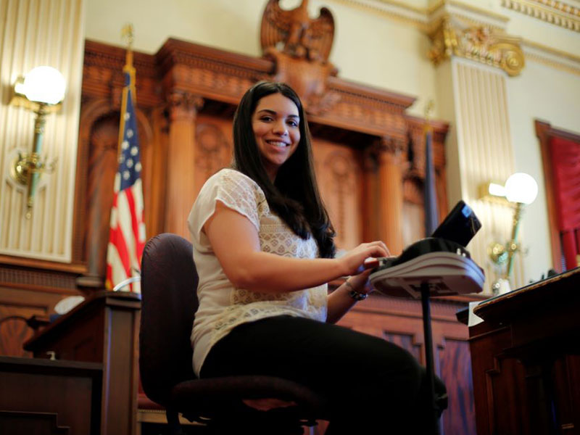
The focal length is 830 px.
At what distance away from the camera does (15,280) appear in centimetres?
484

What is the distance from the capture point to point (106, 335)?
9.36ft

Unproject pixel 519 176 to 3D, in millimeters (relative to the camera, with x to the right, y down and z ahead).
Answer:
(1821, -325, 6617)

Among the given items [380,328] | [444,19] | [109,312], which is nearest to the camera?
[109,312]

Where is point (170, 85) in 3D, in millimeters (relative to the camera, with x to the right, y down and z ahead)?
(-829, -914, 5762)

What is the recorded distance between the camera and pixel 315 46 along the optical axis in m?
6.29

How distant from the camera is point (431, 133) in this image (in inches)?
272

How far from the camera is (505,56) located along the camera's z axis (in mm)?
7512

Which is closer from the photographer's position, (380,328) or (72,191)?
(380,328)

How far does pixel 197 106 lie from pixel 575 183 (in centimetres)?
360

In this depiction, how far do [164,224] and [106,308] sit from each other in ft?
8.86

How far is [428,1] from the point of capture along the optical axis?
7461 millimetres

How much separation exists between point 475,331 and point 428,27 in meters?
4.95

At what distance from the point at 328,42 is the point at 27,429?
4.49 m

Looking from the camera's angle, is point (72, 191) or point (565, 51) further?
point (565, 51)

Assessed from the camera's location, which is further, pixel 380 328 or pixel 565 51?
pixel 565 51

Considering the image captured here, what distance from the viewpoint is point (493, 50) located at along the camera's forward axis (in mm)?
7383

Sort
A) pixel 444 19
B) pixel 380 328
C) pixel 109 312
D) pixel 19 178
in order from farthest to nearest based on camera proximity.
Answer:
pixel 444 19
pixel 19 178
pixel 380 328
pixel 109 312

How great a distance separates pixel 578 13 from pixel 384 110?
2927 millimetres

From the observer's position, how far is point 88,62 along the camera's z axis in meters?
5.66

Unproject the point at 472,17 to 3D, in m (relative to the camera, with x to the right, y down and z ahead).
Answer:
(1.62, -1.78, 7.41)

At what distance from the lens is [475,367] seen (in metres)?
2.89

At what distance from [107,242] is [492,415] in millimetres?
3305
